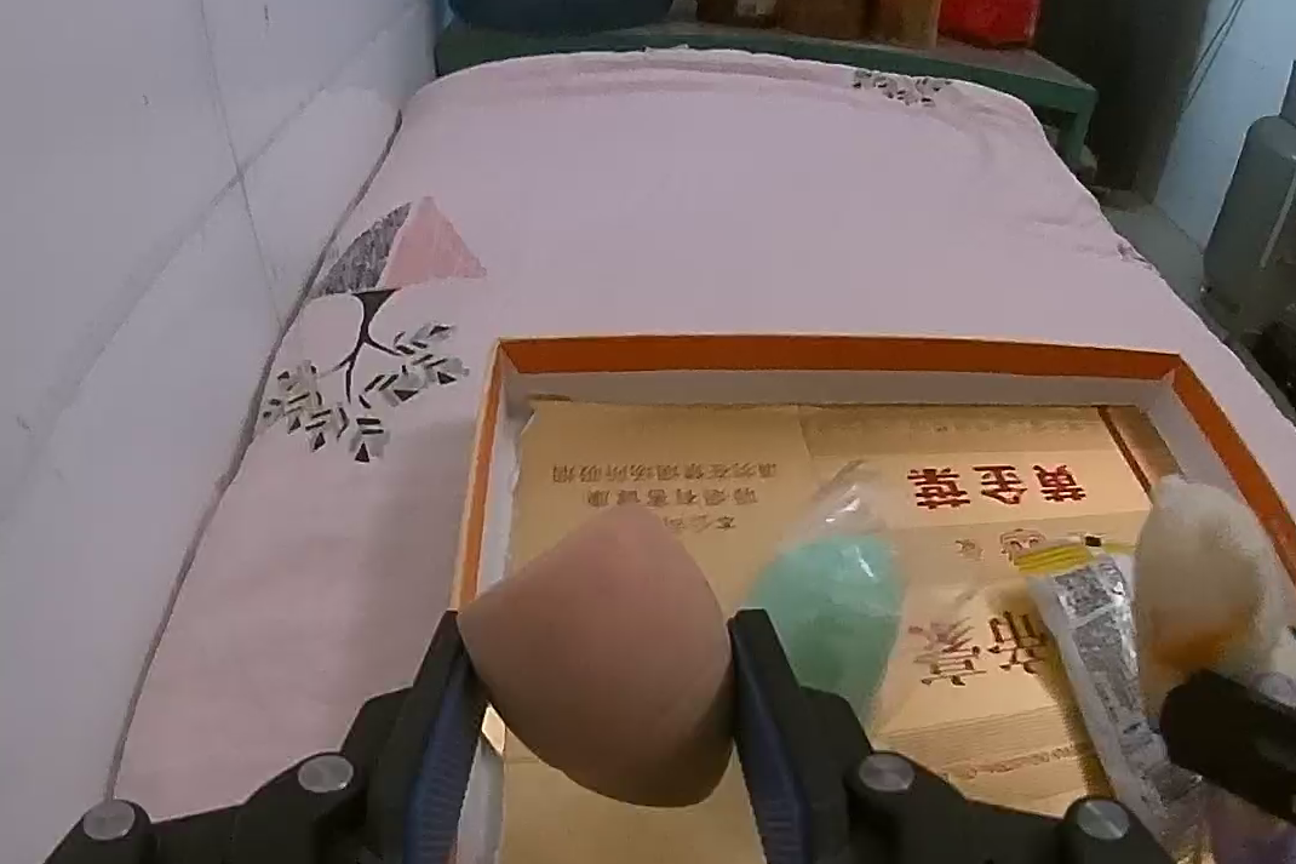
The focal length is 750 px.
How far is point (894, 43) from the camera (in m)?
0.73
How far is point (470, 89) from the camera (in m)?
0.55
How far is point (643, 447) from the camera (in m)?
0.26
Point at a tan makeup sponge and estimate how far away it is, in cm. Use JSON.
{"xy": [600, 651], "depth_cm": 9.7}
